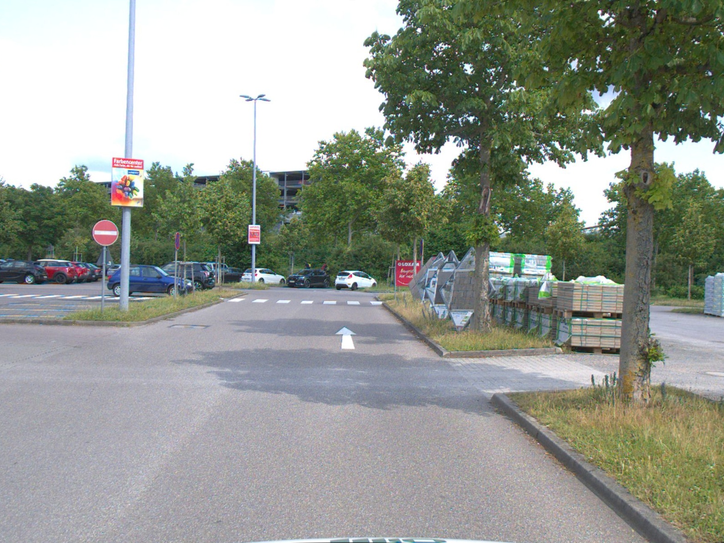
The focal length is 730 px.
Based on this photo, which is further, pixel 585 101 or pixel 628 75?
pixel 585 101

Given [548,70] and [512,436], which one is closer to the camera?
[512,436]

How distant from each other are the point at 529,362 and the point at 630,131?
17.9 ft

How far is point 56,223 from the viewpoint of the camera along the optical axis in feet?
175

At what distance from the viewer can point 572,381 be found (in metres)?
9.87

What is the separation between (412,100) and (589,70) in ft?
19.3

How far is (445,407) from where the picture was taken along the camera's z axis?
26.7ft

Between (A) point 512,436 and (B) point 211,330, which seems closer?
(A) point 512,436

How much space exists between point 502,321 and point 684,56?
10.6m

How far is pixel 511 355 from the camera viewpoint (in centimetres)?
1253

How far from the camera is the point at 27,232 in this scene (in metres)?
52.8

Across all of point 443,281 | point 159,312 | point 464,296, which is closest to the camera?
point 464,296

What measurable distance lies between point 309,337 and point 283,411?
8072 millimetres

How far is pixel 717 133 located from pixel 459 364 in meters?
5.31

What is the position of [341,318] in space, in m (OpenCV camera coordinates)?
(-0.60, 1.32, 21.37)

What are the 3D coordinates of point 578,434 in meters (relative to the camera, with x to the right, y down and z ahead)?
(1.83, 1.32, 6.23)

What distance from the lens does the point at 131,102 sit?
1943 centimetres

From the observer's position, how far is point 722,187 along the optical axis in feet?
241

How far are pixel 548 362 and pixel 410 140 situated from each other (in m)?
6.54

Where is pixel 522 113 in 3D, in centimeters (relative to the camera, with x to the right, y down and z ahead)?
(266, -249, 1211)

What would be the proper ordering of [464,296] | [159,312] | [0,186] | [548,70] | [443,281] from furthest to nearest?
[0,186], [159,312], [443,281], [464,296], [548,70]

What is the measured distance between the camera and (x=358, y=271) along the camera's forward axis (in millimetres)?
56354

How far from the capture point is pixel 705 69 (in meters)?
6.67
